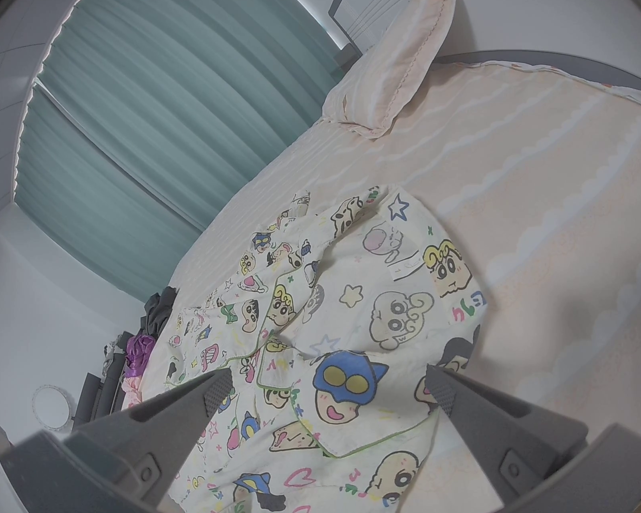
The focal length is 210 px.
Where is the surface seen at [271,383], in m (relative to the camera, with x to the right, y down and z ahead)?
(-0.039, 0.100, 0.143)

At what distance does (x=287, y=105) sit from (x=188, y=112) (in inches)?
27.34

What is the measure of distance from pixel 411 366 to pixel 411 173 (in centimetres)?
22.2

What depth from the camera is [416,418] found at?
86 millimetres

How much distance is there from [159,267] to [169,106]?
5.200ft

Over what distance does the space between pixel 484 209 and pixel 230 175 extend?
1.657m

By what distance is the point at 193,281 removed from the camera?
0.676 metres

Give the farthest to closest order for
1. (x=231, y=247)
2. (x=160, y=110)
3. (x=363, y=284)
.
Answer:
(x=160, y=110), (x=231, y=247), (x=363, y=284)

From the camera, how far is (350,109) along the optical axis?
45.0 cm

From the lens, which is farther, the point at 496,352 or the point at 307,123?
the point at 307,123

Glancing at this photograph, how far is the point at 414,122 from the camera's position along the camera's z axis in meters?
0.312

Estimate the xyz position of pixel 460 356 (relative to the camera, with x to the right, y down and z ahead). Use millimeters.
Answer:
(77, 54, 91)

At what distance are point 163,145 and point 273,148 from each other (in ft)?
2.779

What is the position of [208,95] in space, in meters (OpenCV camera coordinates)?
(-0.751, -1.091, 1.078)

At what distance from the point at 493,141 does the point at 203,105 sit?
5.369ft

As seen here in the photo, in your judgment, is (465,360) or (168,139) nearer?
(465,360)

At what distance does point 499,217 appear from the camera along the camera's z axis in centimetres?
13.1

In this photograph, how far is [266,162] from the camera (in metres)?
1.437

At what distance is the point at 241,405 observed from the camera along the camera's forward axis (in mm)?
177

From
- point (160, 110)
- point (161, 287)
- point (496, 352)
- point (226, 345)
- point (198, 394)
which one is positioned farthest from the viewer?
point (161, 287)

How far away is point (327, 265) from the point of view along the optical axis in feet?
0.692

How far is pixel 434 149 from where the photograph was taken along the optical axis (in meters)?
0.233
